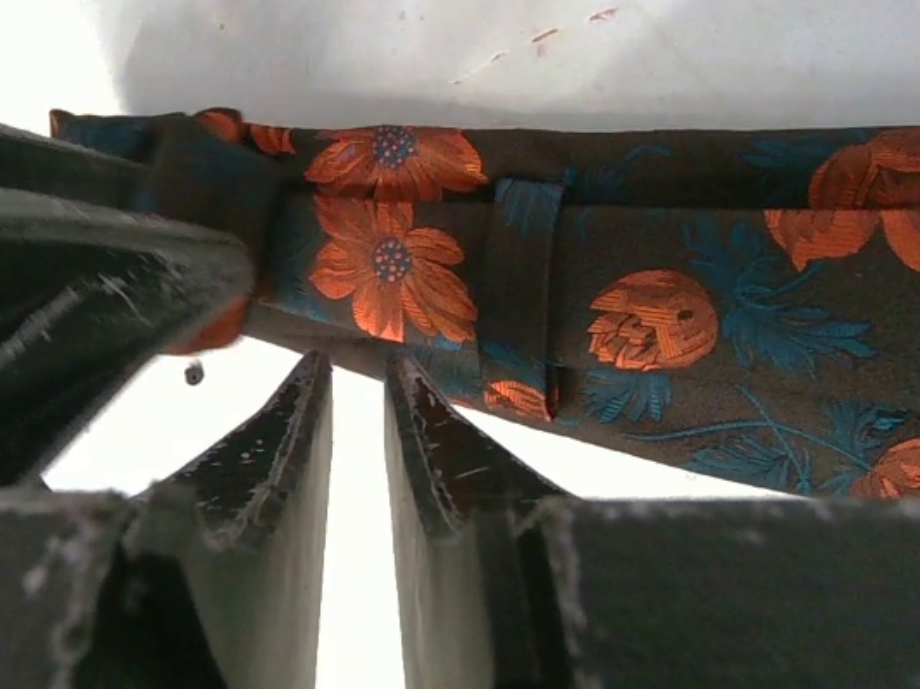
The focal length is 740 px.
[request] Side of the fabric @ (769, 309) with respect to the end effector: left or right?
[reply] right
